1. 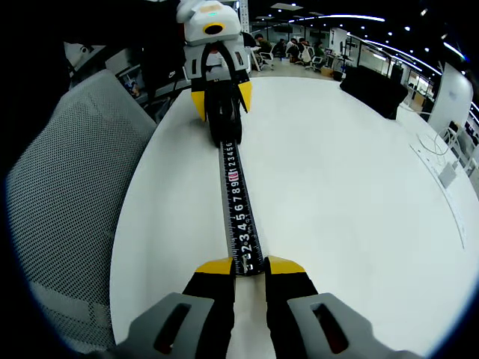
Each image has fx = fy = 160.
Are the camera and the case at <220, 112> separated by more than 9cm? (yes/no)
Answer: Yes.
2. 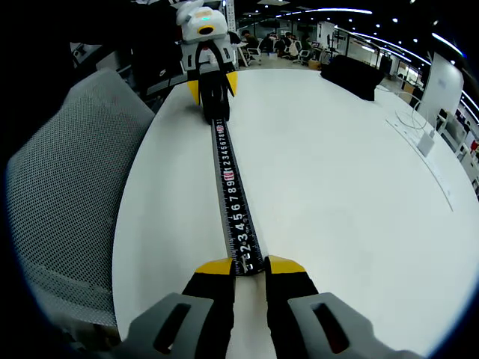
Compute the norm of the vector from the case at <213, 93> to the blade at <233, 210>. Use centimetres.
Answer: About 19.2cm.
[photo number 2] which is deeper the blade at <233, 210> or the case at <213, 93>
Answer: The case.
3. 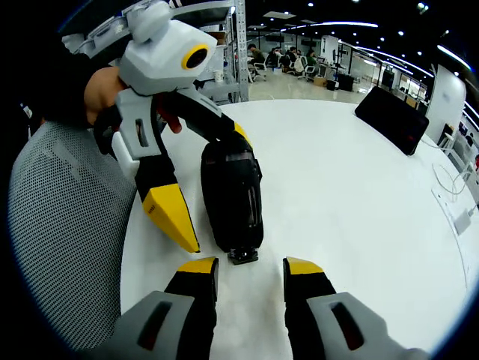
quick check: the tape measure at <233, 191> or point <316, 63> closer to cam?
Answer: The tape measure at <233, 191>.
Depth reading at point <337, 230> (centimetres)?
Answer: About 15.4cm.
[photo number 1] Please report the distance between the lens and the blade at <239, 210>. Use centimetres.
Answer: About 14.8cm.
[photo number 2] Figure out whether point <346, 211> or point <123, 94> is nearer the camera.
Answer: Point <346, 211>.
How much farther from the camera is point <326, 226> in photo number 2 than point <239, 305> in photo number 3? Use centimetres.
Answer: 2.5cm.
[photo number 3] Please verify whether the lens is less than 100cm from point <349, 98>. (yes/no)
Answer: No.
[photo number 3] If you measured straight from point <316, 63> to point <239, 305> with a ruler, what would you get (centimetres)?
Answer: About 519.4cm.
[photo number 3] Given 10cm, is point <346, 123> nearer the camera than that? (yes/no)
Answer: No.
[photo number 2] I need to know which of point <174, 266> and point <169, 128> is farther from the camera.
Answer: Point <169, 128>.
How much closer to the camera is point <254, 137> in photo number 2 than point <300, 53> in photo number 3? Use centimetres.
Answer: 320.3cm.
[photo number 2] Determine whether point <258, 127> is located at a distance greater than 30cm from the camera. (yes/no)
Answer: No.
